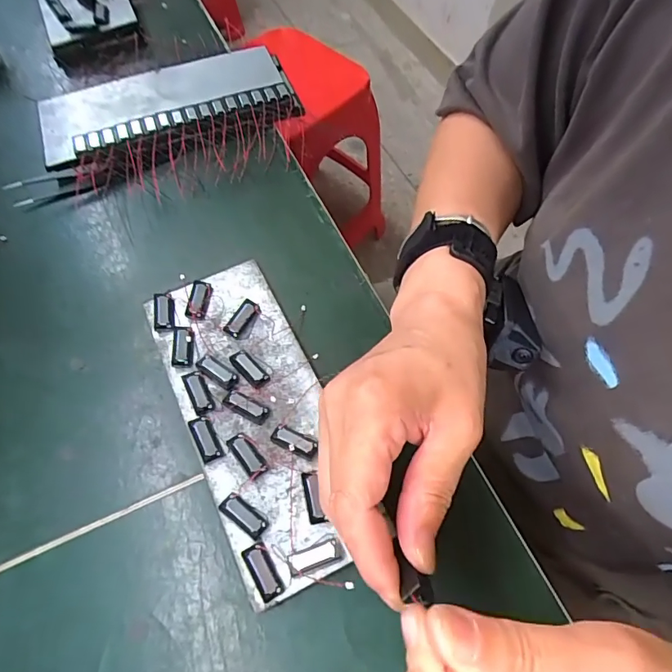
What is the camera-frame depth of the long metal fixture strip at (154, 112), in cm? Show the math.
Edge pixels: (41, 133), (287, 78)
Actual size across the line of sight ≈ 21.5 cm
Size in pixels = √((287 − 41)² + (133 − 78)²) = 252 px
Focal length ≈ 470 px
Depth = focal length × actual size ÷ size in pixels = 470 × 21.5 ÷ 252 = 40.1 cm
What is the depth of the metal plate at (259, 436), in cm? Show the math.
Edge pixels: (206, 277), (317, 581)
Actual size across the line of sight ≈ 19.4 cm
Size in pixels = √((317 − 206)² + (581 − 277)²) = 324 px
Depth = focal length × actual size ÷ size in pixels = 470 × 19.4 ÷ 324 = 28.1 cm
